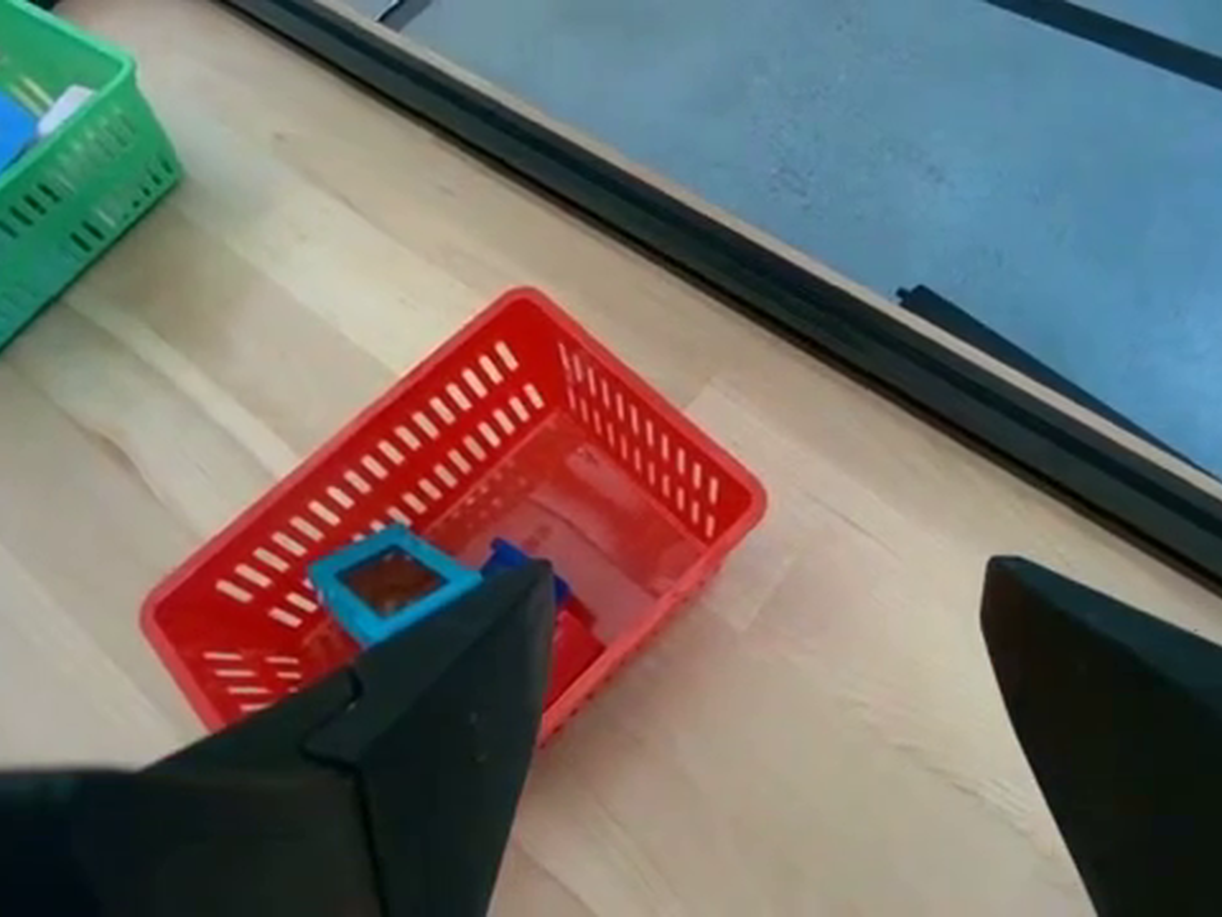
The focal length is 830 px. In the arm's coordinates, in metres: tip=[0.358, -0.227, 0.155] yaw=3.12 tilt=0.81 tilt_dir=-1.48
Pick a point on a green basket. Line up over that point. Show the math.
Green basket: at (19, 243)
Where the gripper would land: (798, 738)
Gap right in the picture ≈ -0.304 m
Gap up in the picture ≈ 0.187 m
Picture right, in the arm's axes = (cos(yaw), sin(yaw)) = (cos(3.12), sin(3.12)) = (-1.000, 0.022)
Picture up, in the arm's axes = (-sin(yaw), cos(yaw)) = (-0.022, -1.000)
Move = gap right × picture right + gap up × picture up = -0.304 × (-1.000, 0.022) + 0.187 × (-0.022, -1.000) = (0.300, -0.194) m
Goal = tip + move = (0.358, -0.227) + (0.300, -0.194) = (0.658, -0.421) m
Length of the move = √(0.300² + (-0.194)²) = 0.357 m
Lined up before moving (within 0.02 m)? 0.357 ≥ 0.02, so no
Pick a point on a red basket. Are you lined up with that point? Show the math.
Red basket: at (520, 447)
Where the gripper would land: (798, 738)
Gap right in the picture ≈ -0.097 m
Gap up in the picture ≈ 0.102 m
Picture right, in the arm's axes = (cos(yaw), sin(yaw)) = (cos(3.12), sin(3.12)) = (-1.000, 0.022)
Picture up, in the arm's axes = (-sin(yaw), cos(yaw)) = (-0.022, -1.000)
Move = gap right × picture right + gap up × picture up = -0.097 × (-1.000, 0.022) + 0.102 × (-0.022, -1.000) = (0.095, -0.104) m
Goal = tip + move = (0.358, -0.227) + (0.095, -0.104) = (0.453, -0.331) m
Length of the move = √(0.095² + (-0.104)²) = 0.141 m
Lined up (within 0.02 m)? 0.141 ≥ 0.02, so no
